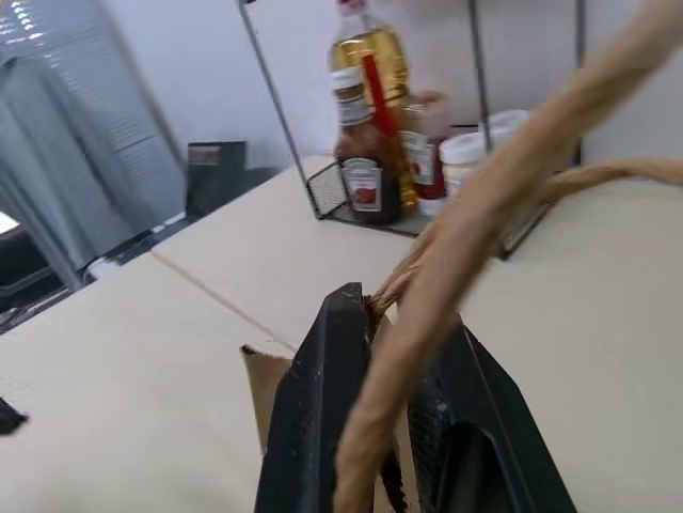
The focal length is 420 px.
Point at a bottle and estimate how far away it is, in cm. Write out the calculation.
Pixel: (364, 149)
Endpoints: (338, 70), (386, 223)
Apparent size = √((386 - 338)² + (223 - 70)²) = 160 px
Actual size ≈ 19.9 cm
Distance from the camera = focal length · actual size / apparent size = 420 · 19.9 / 160 = 52.2 cm
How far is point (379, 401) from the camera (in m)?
0.07
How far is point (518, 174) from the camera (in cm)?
7.0
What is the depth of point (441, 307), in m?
0.07
